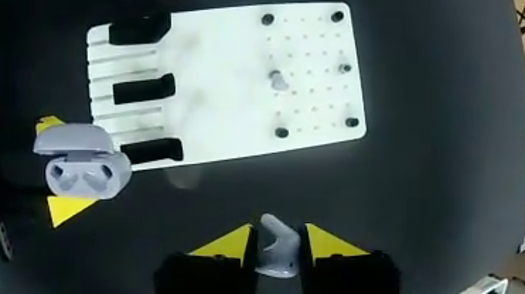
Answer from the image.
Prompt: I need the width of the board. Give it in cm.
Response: 15.7 centimetres

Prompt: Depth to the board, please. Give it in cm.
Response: 31.8 centimetres

